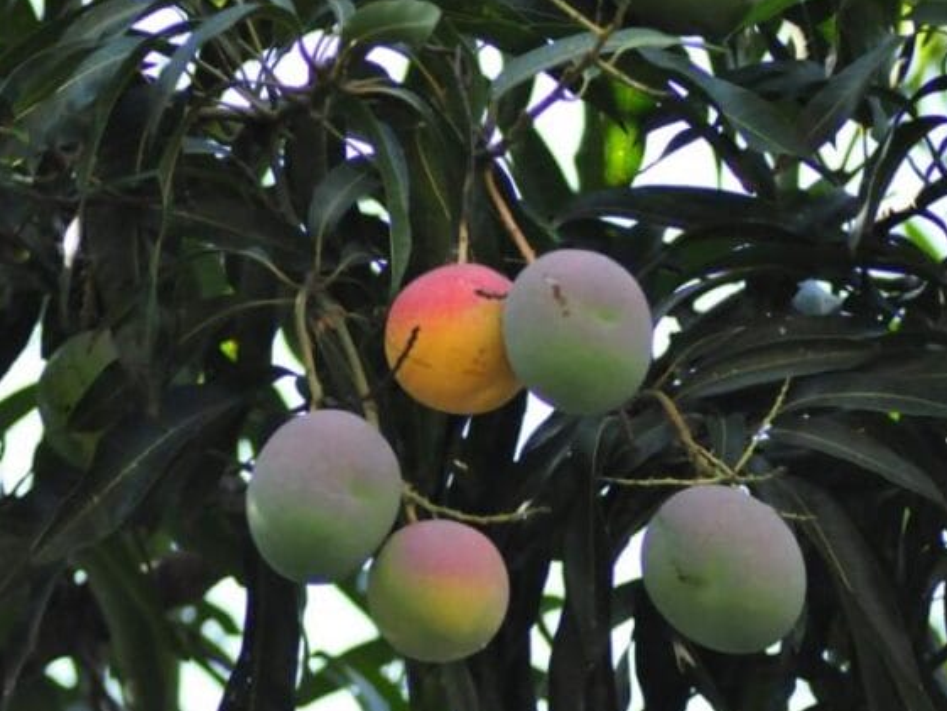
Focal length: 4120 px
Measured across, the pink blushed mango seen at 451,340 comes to 0.09 m.
